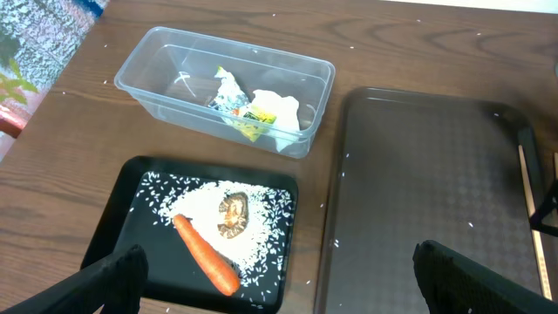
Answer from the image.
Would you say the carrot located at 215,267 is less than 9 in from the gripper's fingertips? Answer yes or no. no
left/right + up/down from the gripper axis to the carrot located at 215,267 3.3 in left, then 8.6 in down
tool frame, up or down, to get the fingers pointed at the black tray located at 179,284 down
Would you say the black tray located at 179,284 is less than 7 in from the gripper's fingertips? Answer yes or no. no
